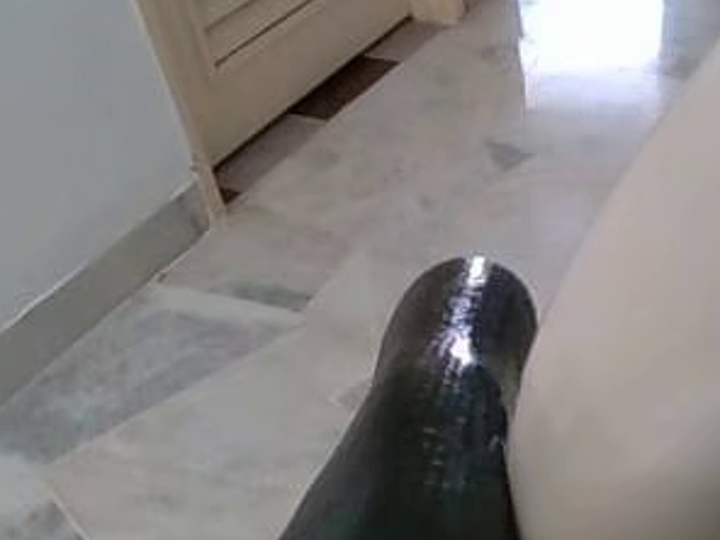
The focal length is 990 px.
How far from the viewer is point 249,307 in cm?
132.5

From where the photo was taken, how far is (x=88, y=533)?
1076mm

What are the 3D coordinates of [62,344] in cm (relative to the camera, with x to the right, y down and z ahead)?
(-37.3, 9.7, 132.5)

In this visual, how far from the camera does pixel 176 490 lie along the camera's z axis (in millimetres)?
1098

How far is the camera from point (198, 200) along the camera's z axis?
4.793 feet

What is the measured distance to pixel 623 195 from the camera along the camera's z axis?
6.4 cm

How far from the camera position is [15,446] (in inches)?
47.57

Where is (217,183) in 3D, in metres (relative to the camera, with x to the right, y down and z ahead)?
(-0.214, -0.132, 1.590)

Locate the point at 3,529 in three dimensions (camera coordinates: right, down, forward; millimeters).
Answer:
(-376, 279, 1107)

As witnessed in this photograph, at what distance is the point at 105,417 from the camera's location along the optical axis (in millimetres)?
1217

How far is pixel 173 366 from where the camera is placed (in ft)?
4.145

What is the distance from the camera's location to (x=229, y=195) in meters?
1.558
